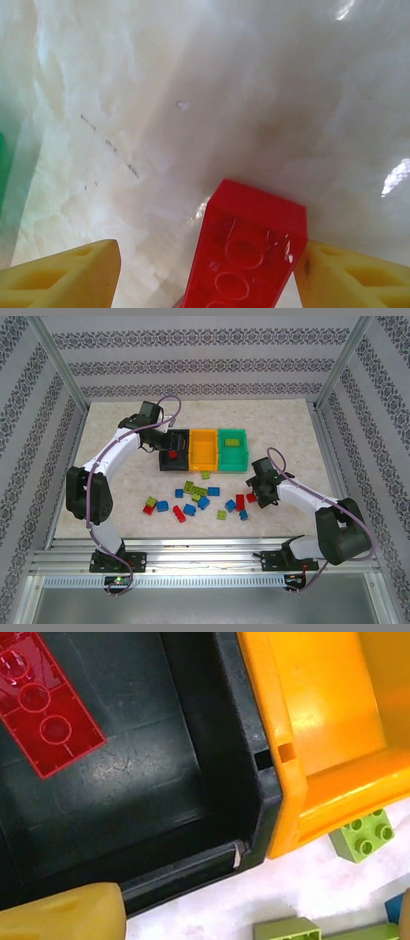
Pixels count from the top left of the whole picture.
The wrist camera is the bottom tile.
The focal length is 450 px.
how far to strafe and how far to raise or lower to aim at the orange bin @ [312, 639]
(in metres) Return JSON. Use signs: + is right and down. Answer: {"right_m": 0.030, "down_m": -0.011}
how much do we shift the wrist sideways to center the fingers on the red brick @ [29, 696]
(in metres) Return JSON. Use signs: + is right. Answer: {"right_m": -0.099}
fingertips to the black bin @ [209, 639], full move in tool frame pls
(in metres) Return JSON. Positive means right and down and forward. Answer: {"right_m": -0.020, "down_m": -0.033, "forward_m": 0.102}
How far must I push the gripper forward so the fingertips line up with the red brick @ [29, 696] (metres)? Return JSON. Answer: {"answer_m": 0.109}
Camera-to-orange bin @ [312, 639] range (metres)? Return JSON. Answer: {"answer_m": 0.267}
